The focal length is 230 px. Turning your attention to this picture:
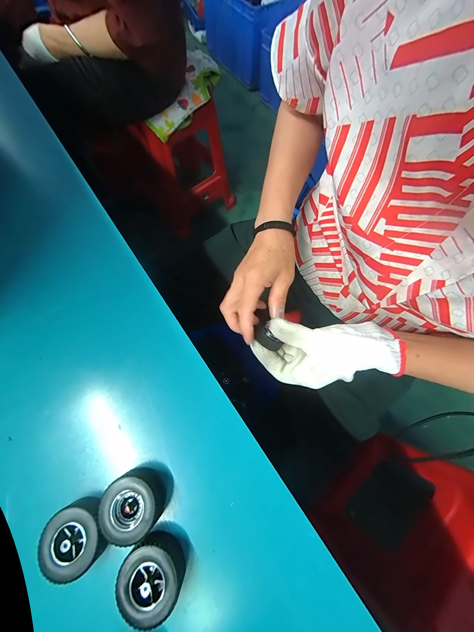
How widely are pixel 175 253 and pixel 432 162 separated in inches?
41.63

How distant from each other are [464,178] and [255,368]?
75.1cm

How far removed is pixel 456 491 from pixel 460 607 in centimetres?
15.3

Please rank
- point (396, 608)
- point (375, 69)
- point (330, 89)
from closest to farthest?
point (375, 69), point (330, 89), point (396, 608)

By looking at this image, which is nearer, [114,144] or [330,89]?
[330,89]

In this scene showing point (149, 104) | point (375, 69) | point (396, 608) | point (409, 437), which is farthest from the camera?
point (149, 104)

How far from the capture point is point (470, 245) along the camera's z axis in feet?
0.543

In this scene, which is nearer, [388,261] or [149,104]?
[388,261]

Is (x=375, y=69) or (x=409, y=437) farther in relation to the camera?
(x=409, y=437)

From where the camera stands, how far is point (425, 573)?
1.220 ft

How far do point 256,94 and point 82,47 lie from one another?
4.973ft

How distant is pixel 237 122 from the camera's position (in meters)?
1.602

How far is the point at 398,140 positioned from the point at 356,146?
1.40 inches

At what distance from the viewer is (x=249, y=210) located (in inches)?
49.64

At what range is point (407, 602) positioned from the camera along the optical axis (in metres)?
0.353

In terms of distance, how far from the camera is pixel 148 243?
101.0 cm

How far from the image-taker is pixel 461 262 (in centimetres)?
17.0

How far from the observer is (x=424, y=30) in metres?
0.139

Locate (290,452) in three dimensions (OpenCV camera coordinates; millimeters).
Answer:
(146, 371, 629)

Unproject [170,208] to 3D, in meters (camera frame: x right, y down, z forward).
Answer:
(-0.281, -0.454, 0.978)

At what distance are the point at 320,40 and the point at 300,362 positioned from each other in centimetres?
31.3

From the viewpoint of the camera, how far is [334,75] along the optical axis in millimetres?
186

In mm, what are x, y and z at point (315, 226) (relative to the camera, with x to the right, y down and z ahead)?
(108, -123, 318)
